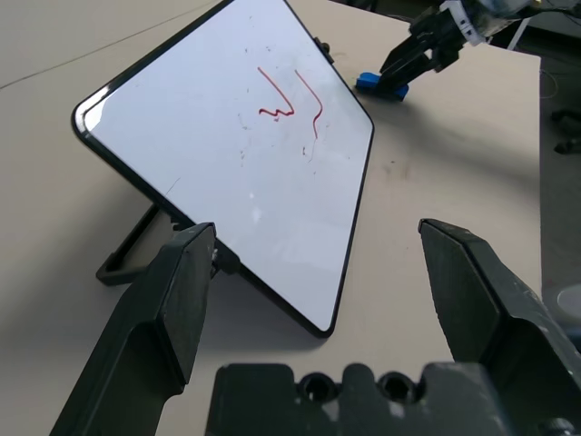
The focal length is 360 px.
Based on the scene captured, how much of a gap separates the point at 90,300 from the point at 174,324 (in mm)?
188

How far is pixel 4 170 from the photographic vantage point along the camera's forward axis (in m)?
0.300

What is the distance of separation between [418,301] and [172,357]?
23.5cm

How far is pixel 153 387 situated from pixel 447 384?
60 mm

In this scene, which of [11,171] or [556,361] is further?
[11,171]

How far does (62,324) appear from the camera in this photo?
22.1 cm

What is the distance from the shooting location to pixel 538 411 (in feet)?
0.222

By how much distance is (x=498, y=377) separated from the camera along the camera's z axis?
0.078 metres

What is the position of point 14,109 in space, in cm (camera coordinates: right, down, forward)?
(-27.9, -11.2, 35.8)

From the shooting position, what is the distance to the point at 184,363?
8.6cm

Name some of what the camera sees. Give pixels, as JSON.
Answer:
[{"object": "whiteboard", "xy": [244, 154]}]

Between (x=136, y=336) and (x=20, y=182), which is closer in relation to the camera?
(x=136, y=336)

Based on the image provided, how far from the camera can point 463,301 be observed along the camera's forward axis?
0.090 meters

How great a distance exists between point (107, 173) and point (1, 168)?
8.4cm

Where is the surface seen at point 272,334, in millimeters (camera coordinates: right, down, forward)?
(-13, 77, 242)

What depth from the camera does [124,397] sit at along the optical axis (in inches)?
2.68

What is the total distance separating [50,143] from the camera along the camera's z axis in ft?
1.090

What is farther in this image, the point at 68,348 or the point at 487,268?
the point at 68,348
